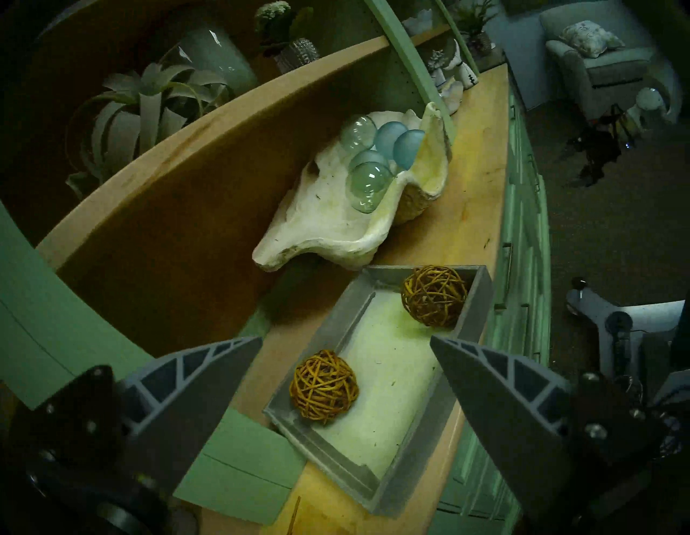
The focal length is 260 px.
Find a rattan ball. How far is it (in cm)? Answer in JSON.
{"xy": [324, 391], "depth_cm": 28.8}
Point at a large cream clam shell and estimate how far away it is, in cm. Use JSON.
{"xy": [314, 220], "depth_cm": 54.8}
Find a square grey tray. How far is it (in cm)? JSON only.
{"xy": [382, 496], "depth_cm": 18.7}
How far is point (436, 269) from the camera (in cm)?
30.6
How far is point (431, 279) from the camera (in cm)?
29.6
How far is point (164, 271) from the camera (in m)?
0.468
